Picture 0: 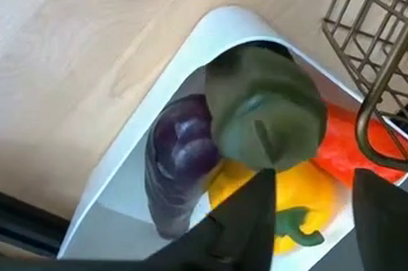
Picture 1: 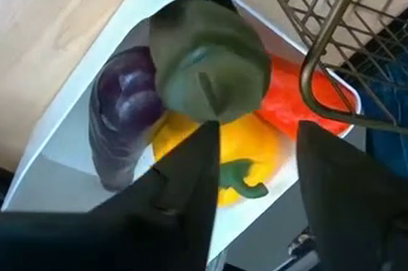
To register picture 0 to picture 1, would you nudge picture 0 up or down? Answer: up
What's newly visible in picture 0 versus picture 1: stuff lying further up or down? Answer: up
